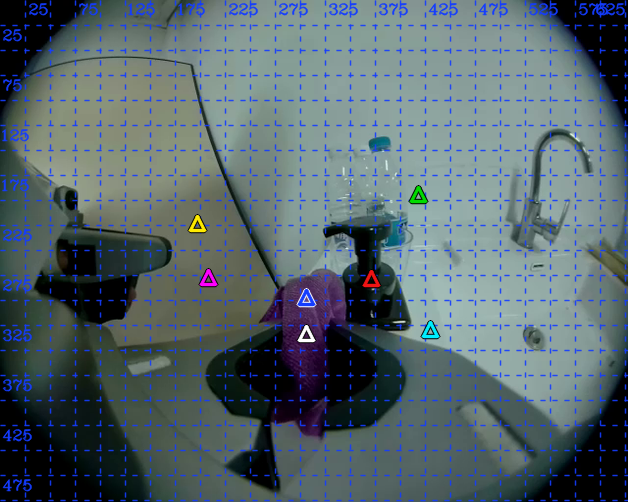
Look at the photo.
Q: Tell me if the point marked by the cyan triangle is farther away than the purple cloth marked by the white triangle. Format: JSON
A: {"value": true}
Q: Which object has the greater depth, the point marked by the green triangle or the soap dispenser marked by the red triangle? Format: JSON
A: {"value": "point marked by the green triangle"}
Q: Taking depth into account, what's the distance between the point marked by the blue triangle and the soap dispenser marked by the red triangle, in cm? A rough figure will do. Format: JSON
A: {"value_cm": 5}
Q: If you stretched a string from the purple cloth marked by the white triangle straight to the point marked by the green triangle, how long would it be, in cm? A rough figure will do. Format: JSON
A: {"value_cm": 37}
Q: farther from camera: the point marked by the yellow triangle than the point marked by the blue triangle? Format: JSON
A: {"value": true}
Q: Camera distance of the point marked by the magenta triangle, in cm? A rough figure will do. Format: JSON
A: {"value_cm": 40}
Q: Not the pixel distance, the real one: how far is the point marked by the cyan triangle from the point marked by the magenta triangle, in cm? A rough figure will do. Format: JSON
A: {"value_cm": 54}
